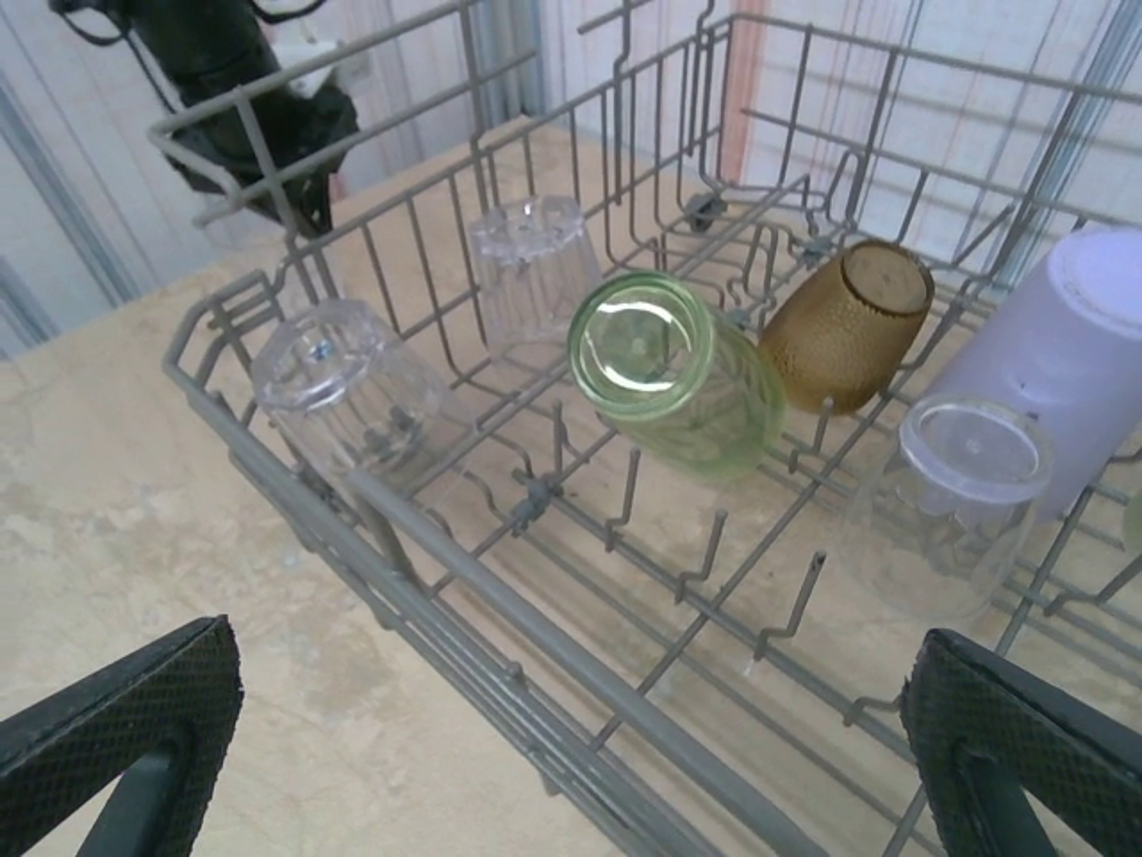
Which way could the amber cup seen at 859,322 slide in the image and risk hitting the yellow-green cup seen at 670,375, right or left?
Answer: left
If you covered the right half of this photo with your hand, would most of the lavender cup seen at 1071,340 still be visible?
Answer: no
Trimming the picture from its right side, which would disappear sooner: the amber cup seen at 859,322 or the lavender cup seen at 1071,340?
Answer: the lavender cup
